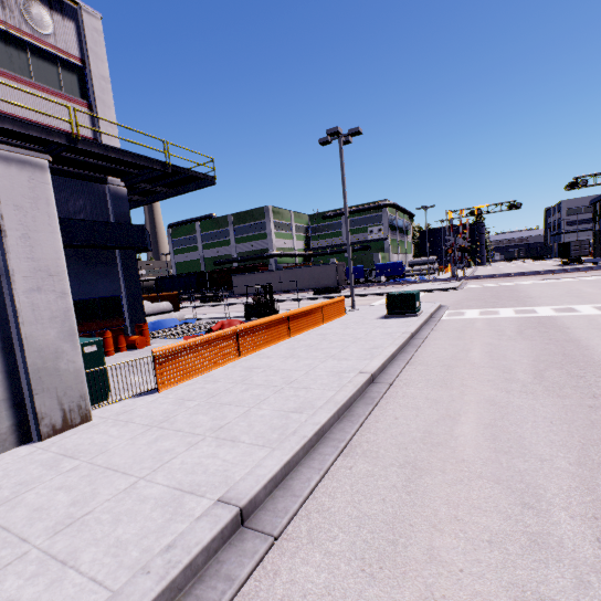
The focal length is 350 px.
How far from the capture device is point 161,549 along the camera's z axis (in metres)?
3.01

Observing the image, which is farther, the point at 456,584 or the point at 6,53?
the point at 6,53

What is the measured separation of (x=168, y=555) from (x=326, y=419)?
10.4ft

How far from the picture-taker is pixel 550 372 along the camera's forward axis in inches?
311

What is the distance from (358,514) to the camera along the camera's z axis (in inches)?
148

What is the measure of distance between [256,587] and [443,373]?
6.72 m

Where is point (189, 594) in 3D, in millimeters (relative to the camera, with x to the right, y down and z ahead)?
(-937, 2474, 2771)

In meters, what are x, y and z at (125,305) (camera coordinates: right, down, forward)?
(-8.36, 0.25, 16.32)

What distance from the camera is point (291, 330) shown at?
14.0m

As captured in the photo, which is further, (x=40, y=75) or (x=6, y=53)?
(x=40, y=75)

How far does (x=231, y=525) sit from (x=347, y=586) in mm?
1234

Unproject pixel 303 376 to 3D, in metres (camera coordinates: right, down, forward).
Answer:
(0.04, 1.81, 8.33)

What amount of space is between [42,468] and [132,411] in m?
2.14

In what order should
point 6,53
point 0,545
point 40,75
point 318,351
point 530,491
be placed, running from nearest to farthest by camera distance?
point 0,545 < point 530,491 < point 318,351 < point 6,53 < point 40,75

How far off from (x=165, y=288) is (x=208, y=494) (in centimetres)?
6900

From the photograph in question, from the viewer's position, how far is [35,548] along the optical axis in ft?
10.3

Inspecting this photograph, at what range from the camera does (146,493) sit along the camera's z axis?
3955mm

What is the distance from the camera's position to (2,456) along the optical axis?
205 inches

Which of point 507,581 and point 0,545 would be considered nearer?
point 507,581

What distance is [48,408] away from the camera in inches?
229

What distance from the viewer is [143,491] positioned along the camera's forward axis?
158 inches

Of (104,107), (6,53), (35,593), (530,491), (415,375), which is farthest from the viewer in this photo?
(104,107)

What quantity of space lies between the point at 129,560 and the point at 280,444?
2.32 m
